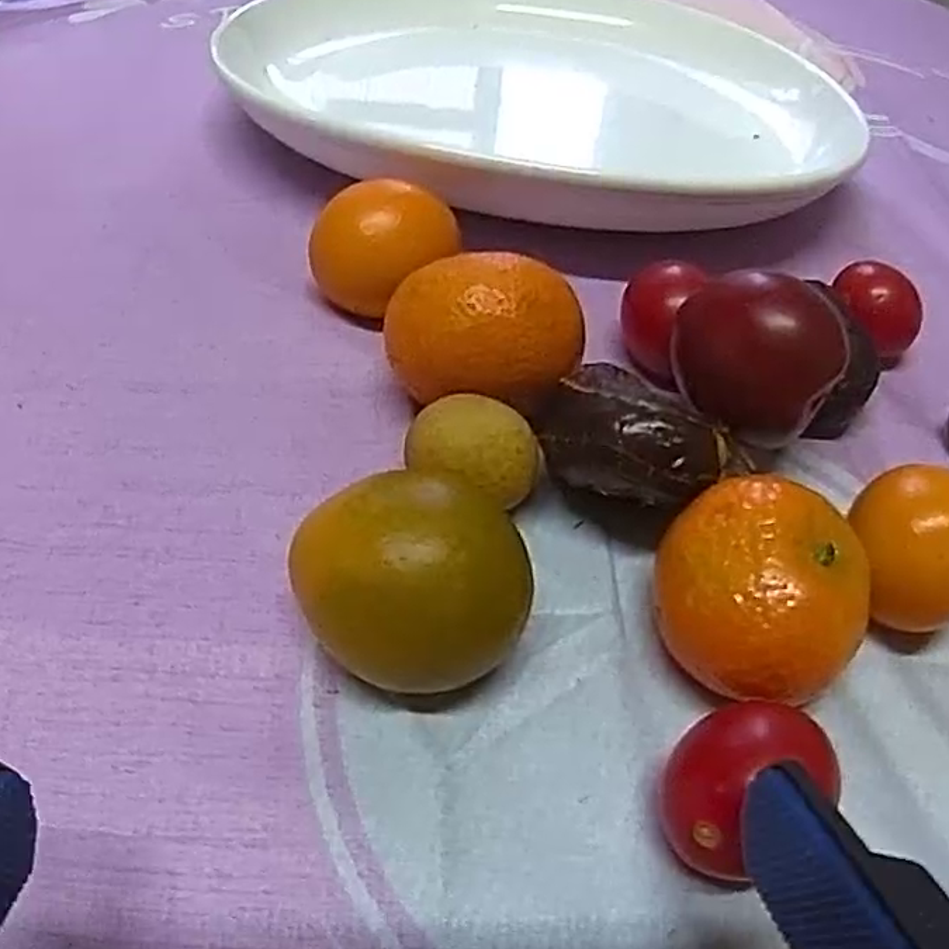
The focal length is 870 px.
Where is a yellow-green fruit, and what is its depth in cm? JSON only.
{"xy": [411, 578], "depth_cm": 13.6}
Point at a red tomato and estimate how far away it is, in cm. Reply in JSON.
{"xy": [747, 737], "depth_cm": 12.3}
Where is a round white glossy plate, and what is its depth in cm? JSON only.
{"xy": [527, 96], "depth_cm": 32.2}
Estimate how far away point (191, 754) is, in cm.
14.6
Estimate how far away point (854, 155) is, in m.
0.239
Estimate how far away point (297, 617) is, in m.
0.165
